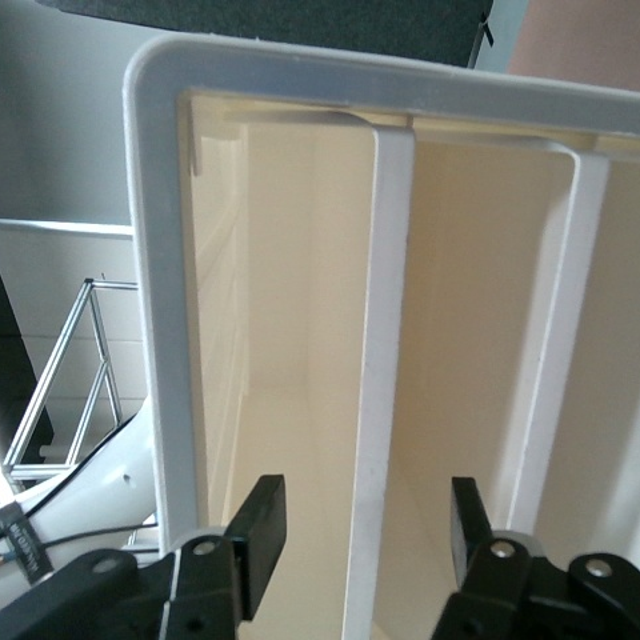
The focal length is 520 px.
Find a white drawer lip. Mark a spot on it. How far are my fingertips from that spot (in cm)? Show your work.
Where the fingertips would meet: pixel (365, 521), depth ≈ 16.4 cm
White drawer lip: pixel (383, 335), depth ≈ 16.4 cm
Ahead = object depth − fingertip depth = 16.4 − 16.4 = 0.0 cm
Right of the fingertips ≈ 0.6 cm
Down from the fingertips ≈ -5.9 cm
Total distance = √(ahead² + right² + down²) = √(0.0² + 0.6² + (-5.9)²) = 5.9 cm
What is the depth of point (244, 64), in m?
0.126
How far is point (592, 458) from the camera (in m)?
0.249
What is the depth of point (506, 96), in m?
0.144
